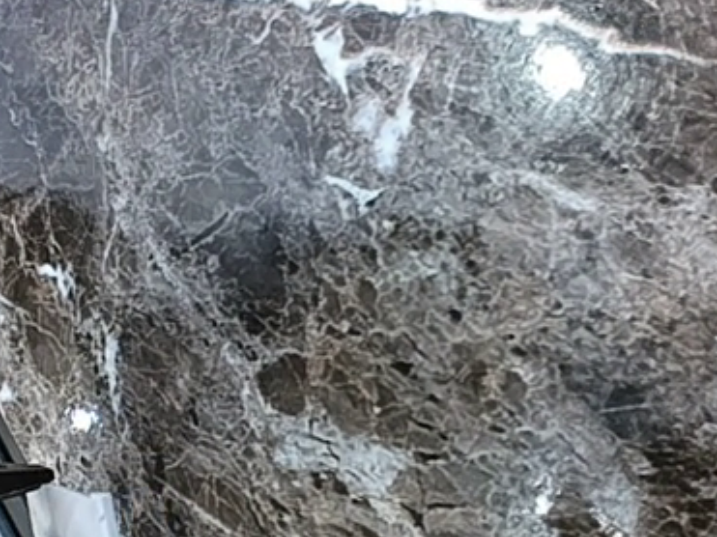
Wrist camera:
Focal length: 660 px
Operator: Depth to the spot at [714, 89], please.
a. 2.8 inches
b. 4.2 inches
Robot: b. 4.2 inches
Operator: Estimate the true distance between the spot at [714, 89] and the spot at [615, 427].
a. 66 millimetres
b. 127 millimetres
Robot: a. 66 millimetres
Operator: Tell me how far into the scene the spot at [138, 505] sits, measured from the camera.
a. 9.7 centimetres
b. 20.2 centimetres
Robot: b. 20.2 centimetres
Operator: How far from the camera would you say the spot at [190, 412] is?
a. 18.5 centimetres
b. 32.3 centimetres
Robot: a. 18.5 centimetres
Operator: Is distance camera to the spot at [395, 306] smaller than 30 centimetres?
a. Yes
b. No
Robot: a. Yes
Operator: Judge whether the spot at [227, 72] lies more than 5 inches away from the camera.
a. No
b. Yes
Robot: b. Yes
